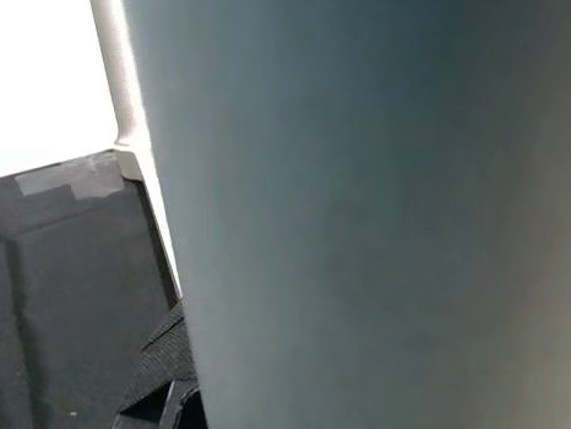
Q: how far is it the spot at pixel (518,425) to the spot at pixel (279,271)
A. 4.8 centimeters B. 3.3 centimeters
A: B.
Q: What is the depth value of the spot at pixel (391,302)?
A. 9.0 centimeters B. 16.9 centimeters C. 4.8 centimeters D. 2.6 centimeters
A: C.
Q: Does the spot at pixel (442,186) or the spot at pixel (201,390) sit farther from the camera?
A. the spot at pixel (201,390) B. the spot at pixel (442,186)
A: A.
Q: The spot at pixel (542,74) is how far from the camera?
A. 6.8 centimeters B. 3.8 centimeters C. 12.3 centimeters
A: B.
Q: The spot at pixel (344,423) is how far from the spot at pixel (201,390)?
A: 2.0 centimeters.
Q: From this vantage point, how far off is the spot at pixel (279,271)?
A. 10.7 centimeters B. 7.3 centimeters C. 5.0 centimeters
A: C.
